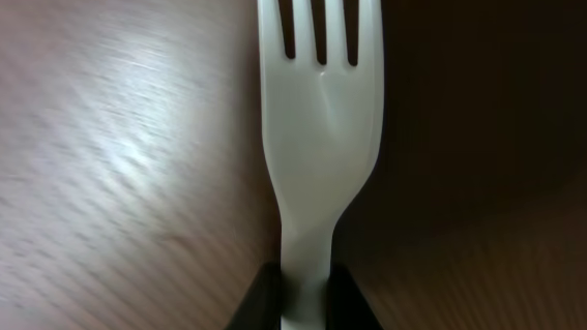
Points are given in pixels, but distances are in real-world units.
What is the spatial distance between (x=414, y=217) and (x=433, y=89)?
0.037m

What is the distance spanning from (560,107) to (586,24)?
1.8 centimetres

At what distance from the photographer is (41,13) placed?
65 mm

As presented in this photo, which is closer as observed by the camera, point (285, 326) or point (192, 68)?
point (192, 68)

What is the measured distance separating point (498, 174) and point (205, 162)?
2.96 inches

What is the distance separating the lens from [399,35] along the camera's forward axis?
68 mm

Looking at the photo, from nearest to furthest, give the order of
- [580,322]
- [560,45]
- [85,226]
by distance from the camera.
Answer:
[560,45]
[85,226]
[580,322]

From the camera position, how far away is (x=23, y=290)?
106mm

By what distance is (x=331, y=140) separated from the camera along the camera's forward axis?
0.257 ft

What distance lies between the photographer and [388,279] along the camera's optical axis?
106 mm

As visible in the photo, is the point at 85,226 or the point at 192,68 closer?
the point at 192,68

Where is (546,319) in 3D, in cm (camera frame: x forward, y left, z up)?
(12.0, -9.3, -5.7)

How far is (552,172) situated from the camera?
0.086m

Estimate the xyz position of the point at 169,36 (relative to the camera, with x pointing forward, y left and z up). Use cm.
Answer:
(6.7, 2.5, 2.5)

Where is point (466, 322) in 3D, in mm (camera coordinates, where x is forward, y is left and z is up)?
(120, -63, -57)

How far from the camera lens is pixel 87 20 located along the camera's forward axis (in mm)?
66

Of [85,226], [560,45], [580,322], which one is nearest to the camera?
[560,45]

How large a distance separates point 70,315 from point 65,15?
0.097 meters

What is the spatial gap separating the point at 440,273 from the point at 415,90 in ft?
0.207

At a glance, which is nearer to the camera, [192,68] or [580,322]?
[192,68]

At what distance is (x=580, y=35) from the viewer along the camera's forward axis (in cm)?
6.8

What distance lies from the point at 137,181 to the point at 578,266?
136 mm

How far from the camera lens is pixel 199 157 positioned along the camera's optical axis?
8.2cm
